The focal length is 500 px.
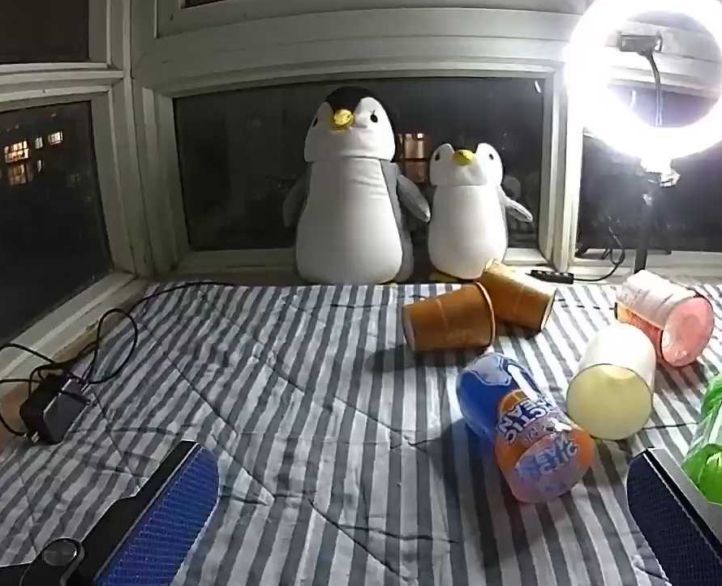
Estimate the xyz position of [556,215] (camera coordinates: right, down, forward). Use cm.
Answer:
(31.9, -13.0, 77.2)

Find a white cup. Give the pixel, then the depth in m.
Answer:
[612,386], 0.363 m

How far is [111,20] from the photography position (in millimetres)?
687

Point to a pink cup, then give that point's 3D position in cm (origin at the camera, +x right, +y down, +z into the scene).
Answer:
(664, 314), at (31.0, 2.1, 44.4)

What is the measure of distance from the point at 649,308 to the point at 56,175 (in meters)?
0.85

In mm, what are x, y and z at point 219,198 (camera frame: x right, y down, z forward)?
(-265, -175, 892)

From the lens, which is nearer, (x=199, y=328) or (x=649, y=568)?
(x=649, y=568)

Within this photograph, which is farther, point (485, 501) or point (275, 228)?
point (275, 228)

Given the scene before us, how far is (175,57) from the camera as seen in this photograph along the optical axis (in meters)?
0.73

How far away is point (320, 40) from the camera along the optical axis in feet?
2.30

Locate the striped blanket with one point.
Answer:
(339, 557)

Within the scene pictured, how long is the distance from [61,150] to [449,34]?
2.088ft

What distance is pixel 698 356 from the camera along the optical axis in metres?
0.46

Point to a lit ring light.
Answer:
(660, 63)

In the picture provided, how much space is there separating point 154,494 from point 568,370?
18.61 inches

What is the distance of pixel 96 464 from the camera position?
15.25 inches

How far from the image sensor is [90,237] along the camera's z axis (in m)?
0.79

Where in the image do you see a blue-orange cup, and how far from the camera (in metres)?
(530, 427), 0.317 metres

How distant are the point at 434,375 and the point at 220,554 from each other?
28.2cm

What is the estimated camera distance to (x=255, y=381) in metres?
0.50

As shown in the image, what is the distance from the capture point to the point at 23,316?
2.061 ft
